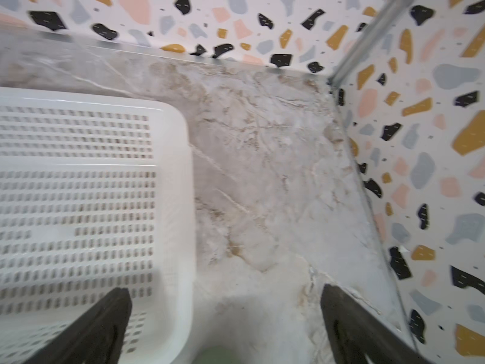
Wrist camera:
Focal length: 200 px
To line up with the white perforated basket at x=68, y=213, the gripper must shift left.
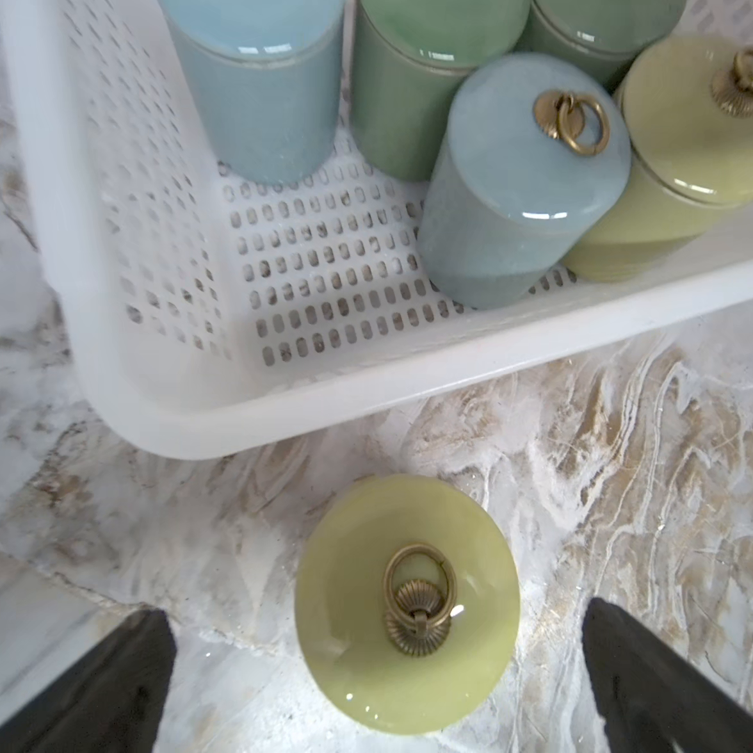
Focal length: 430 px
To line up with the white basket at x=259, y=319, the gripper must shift left.
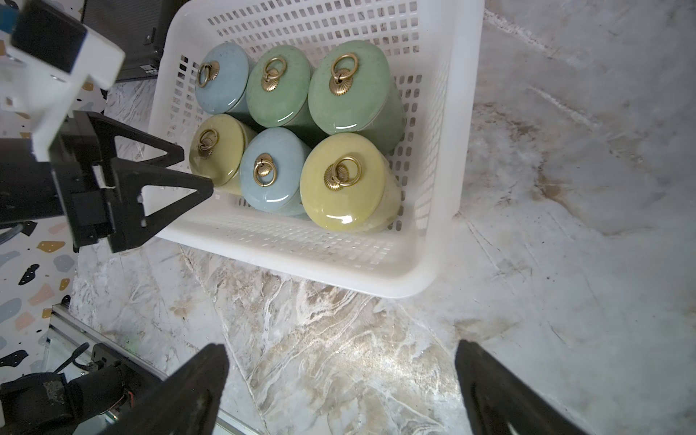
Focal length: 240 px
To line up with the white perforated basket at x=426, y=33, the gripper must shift right.
